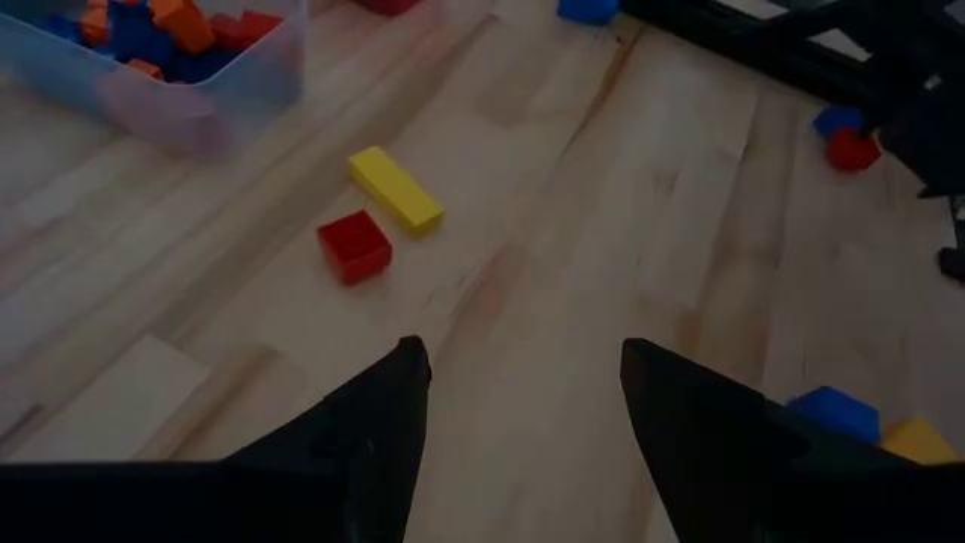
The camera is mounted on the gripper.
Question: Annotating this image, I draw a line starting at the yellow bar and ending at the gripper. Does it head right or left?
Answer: Right.

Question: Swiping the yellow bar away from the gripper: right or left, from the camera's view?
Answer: Left.

